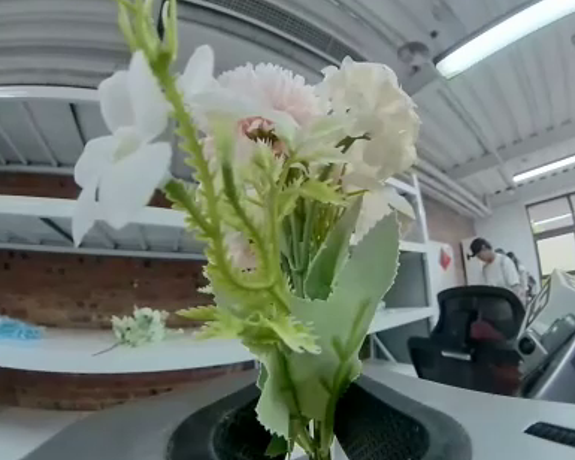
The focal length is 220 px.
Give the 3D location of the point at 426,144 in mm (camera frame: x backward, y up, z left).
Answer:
(-2365, 1070, -1633)

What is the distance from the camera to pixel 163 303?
43.25 inches

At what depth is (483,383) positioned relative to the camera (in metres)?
0.386

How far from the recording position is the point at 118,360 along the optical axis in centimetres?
46.6

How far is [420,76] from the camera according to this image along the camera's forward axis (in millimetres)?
1451

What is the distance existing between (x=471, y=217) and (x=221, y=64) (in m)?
4.769

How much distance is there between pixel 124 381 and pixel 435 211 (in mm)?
3777

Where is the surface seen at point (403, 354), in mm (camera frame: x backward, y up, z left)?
(-1394, -923, -863)

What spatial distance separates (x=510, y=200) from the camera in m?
2.997

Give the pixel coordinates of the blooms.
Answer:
(278, 94)

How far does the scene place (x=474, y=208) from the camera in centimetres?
327.4

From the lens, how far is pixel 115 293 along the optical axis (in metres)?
0.994

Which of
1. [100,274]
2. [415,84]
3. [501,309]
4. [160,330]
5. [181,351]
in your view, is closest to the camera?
[501,309]

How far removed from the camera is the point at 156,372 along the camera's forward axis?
96.8cm

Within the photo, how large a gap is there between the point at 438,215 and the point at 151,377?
3694mm

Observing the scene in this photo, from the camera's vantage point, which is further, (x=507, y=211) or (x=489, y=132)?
(x=507, y=211)

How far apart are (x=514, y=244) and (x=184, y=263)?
4798mm

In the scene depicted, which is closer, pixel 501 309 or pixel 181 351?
pixel 501 309
